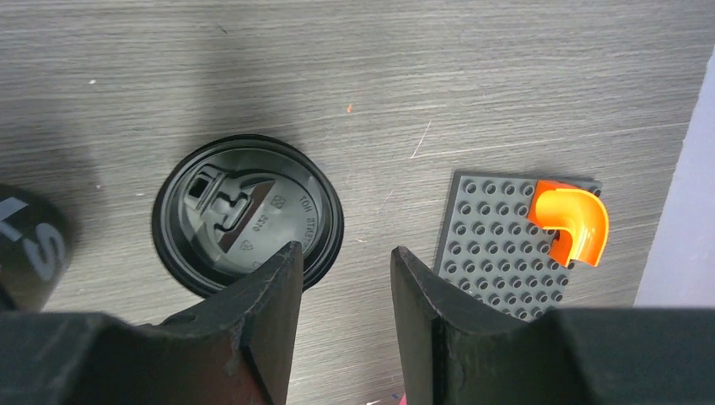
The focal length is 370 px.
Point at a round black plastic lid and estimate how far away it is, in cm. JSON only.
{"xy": [246, 198], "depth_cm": 17.7}
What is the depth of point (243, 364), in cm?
6.7
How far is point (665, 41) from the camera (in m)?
0.263
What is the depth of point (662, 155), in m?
0.302
